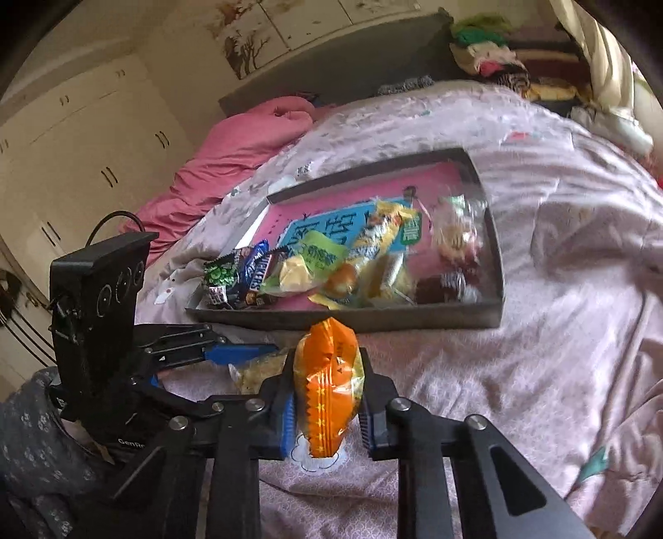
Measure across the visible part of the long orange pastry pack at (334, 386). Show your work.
True size ≈ 2.5 cm
Edges: (296, 390), (363, 383)
Apparent size = √((363 − 296)² + (390 − 383)²) = 67 px
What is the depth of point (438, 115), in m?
0.50
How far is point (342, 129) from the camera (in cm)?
69.2
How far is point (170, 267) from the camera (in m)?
0.42
